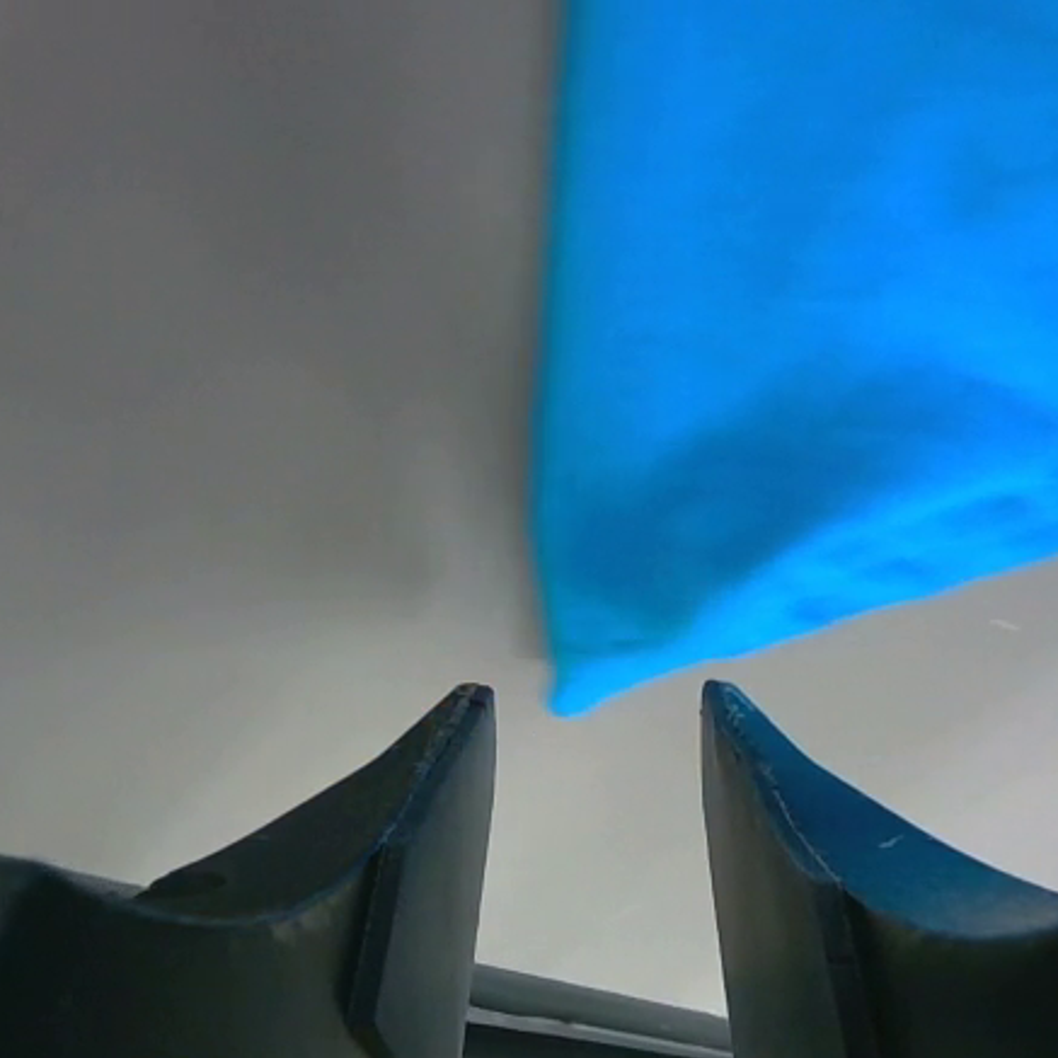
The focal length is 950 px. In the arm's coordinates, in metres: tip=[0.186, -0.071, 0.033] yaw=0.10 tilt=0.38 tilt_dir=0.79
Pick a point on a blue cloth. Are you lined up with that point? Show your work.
Blue cloth: at (940, 291)
Where the gripper would land: (571, 649)
Offset right in the image ≈ 0.061 m
Offset up in the image ≈ 0.054 m
Image right, in the arm's axes = (cos(yaw), sin(yaw)) = (cos(0.10), sin(0.10)) = (0.995, 0.100)
Image up, in the arm's axes = (-sin(yaw), cos(yaw)) = (-0.100, 0.995)
Move = offset right × image right + offset up × image up = 0.061 × (0.995, 0.100) + 0.054 × (-0.100, 0.995) = (0.055, 0.060) m
Goal = tip + move = (0.186, -0.071) + (0.055, 0.060) = (0.241, -0.011) m
Length of the move = √(0.055² + 0.060²) = 0.081 m
Lined up (within 0.02 m)? 0.081 ≥ 0.02, so no
